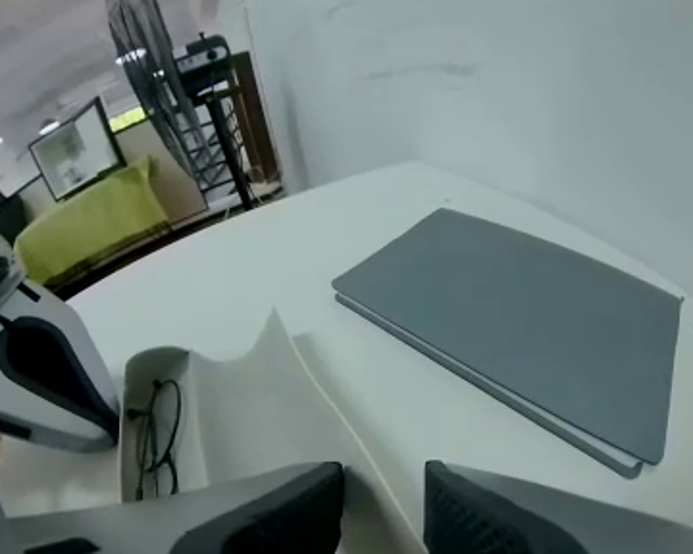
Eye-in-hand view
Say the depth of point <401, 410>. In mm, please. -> 144
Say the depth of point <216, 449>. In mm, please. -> 142
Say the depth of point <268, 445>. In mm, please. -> 141
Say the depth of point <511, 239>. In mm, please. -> 228
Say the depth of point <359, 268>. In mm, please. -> 230
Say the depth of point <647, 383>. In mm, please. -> 102
